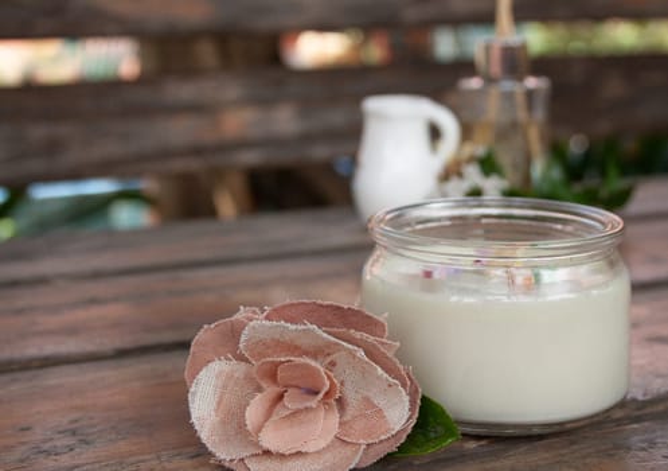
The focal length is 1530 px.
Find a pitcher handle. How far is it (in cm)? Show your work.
Position in the image: (445, 132)
Edges: (441, 105), (444, 166)
Size in pixels = √((444 − 441)² + (166 − 105)²) = 61 px
Actual size ≈ 3.0 cm
Depth = focal length × actual size ÷ size in pixels = 1530 × 3.0 ÷ 61 = 75.2 cm
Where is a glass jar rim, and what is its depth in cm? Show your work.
Position in the image: (497, 229)
Edges: (368, 226), (621, 229)
Size in pixels = √((621 − 368)² + (229 − 226)²) = 253 px
Actual size ≈ 8.5 cm
Depth = focal length × actual size ÷ size in pixels = 1530 × 8.5 ÷ 253 = 51.4 cm
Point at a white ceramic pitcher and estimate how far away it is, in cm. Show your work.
Position in the image: (401, 151)
Edges: (366, 218), (428, 98)
Size in pixels = √((428 − 366)² + (218 − 98)²) = 135 px
Actual size ≈ 6.6 cm
Depth = focal length × actual size ÷ size in pixels = 1530 × 6.6 ÷ 135 = 74.8 cm
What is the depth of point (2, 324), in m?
0.602
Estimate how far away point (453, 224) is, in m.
0.521
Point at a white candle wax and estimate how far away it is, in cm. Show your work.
Position in the image: (512, 349)
Edges: (362, 303), (628, 362)
Size in pixels = √((628 − 362)² + (362 − 303)²) = 272 px
Actual size ≈ 8.2 cm
Depth = focal length × actual size ÷ size in pixels = 1530 × 8.2 ÷ 272 = 46.1 cm
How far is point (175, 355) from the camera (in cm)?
55.4
